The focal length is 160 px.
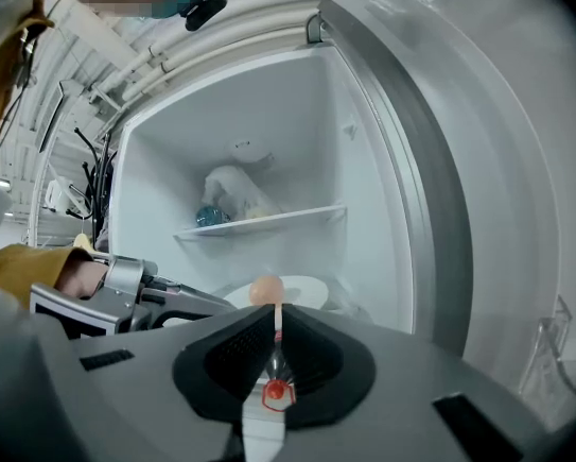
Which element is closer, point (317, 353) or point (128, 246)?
point (317, 353)

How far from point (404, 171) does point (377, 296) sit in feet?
0.549

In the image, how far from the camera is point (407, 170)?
0.336 feet

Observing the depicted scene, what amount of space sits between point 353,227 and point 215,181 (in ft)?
1.159

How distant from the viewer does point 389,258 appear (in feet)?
0.523

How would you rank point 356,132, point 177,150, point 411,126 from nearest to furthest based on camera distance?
point 411,126 → point 356,132 → point 177,150

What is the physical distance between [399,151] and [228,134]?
340 millimetres

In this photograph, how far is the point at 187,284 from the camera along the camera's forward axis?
362mm

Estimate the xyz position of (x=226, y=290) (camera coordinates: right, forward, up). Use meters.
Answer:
(-0.214, 0.519, -0.210)

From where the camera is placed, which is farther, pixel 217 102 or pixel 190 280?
pixel 190 280

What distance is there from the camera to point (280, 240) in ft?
1.882

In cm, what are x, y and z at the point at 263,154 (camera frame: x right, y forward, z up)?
(-6.5, 41.1, 21.0)

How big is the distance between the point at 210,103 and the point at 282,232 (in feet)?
1.434

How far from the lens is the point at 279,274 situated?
0.571 meters

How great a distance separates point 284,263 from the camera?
0.570 metres

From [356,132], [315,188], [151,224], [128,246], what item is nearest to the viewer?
[356,132]

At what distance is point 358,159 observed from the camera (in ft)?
0.649

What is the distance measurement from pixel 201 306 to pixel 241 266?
0.463m

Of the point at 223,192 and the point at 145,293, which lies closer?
the point at 145,293

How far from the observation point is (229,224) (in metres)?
0.319

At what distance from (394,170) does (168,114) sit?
370 mm

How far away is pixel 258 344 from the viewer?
0.280 feet

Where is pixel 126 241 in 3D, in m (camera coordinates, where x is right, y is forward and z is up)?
(-0.299, 0.216, -0.020)
